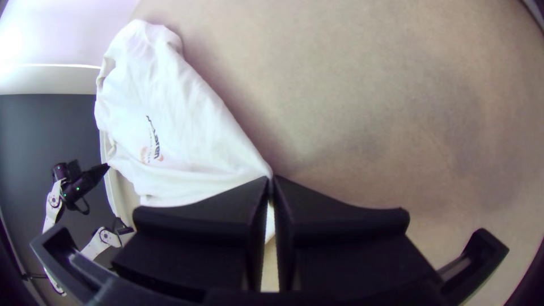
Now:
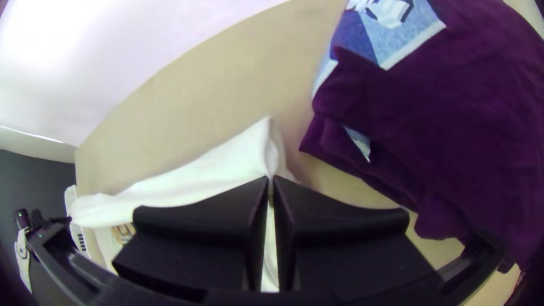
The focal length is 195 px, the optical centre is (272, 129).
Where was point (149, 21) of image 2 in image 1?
out of view
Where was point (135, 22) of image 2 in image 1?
out of view
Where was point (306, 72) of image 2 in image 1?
out of view
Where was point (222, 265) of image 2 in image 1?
on the gripper
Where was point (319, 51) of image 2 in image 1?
out of view
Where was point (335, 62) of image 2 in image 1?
out of view
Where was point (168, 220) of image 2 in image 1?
on the gripper
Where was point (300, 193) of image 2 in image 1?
on the gripper
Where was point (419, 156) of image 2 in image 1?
moved
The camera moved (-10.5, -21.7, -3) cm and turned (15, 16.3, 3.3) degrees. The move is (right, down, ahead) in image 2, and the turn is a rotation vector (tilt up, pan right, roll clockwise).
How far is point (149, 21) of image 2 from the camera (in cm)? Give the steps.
Match in image 1: out of view, so can't triangulate
Depth by eye ≈ 30.5 cm
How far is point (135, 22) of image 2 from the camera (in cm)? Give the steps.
Match in image 1: out of view, so can't triangulate
Depth by eye ≈ 29.0 cm
